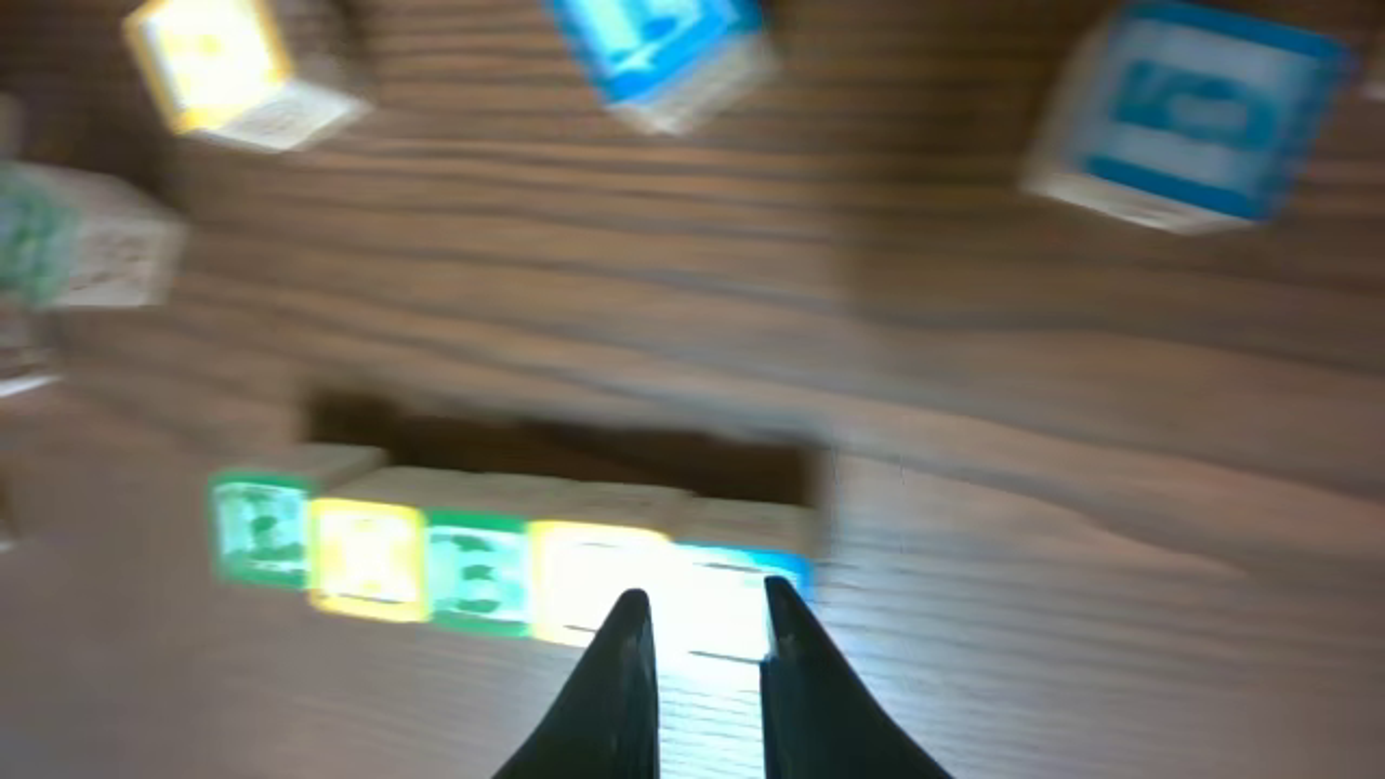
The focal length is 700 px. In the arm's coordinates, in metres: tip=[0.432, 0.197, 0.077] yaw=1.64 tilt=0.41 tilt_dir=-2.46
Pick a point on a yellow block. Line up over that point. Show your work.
Yellow block: at (368, 583)
Where the gripper would land: (756, 514)
Gap right in the picture: about -0.094 m
Gap up in the picture: about -0.023 m
Picture right, in the arm's axes = (cos(yaw), sin(yaw)) = (cos(1.64), sin(1.64)) = (-0.069, 0.998)
Picture up, in the arm's axes = (-sin(yaw), cos(yaw)) = (-0.998, -0.069)
Move = gap right * picture right + gap up * picture up = -0.094 * (-0.069, 0.998) + (-0.023) * (-0.998, -0.069) = (0.029, -0.092) m
New position = tip + move = (0.432, 0.197) + (0.029, -0.092) = (0.461, 0.105) m
Length of the move = sqrt(0.029^2 + (-0.092)^2) = 0.096 m
Lined up already (within 0.02 m)? 0.096 >= 0.02, so no
